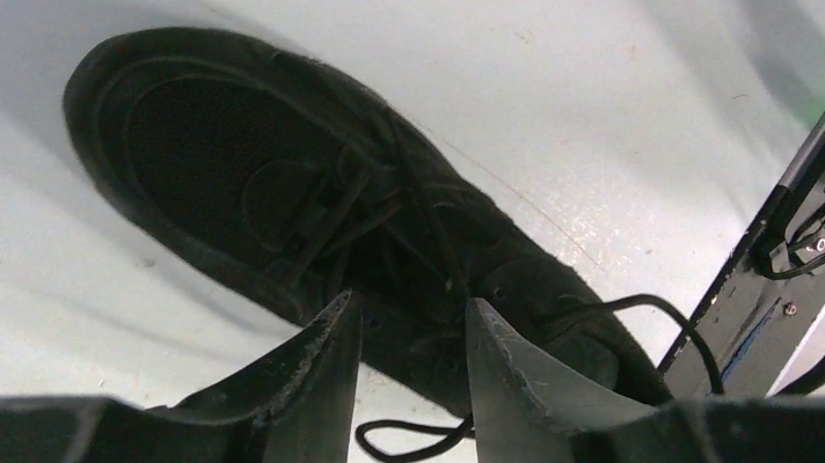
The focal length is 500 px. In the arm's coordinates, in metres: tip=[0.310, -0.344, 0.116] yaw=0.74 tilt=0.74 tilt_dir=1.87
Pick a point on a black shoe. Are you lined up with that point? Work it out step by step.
Black shoe: at (248, 153)
Going straight down, the gripper lands at: (388, 286)
Error right in the image ≈ -0.040 m
Error up in the image ≈ 0.044 m
Image right, in the arm's axes = (cos(yaw), sin(yaw)) = (cos(0.74), sin(0.74)) = (0.738, 0.674)
Image up, in the arm's axes = (-sin(yaw), cos(yaw)) = (-0.674, 0.738)
Move = error right × image right + error up × image up = -0.040 × (0.738, 0.674) + 0.044 × (-0.674, 0.738) = (-0.059, 0.006) m
Target = tip + move = (0.310, -0.344) + (-0.059, 0.006) = (0.251, -0.338) m
Distance to move = √((-0.059)² + 0.006²) = 0.059 m
Lined up (within 0.02 m)? 0.059 ≥ 0.02, so no
